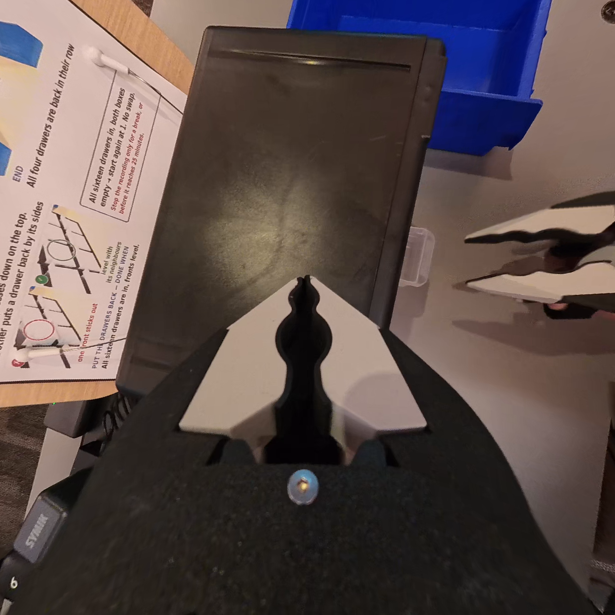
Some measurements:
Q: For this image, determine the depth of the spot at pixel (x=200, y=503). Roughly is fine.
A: Approximately 5 cm.
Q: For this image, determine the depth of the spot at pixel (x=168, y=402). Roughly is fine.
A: Approximately 7 cm.
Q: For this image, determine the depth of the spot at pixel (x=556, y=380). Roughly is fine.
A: Approximately 33 cm.
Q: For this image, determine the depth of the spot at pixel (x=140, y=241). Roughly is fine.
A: Approximately 24 cm.
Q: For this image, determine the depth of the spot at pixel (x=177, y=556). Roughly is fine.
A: Approximately 4 cm.
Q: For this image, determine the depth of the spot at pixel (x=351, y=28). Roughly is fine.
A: Approximately 39 cm.
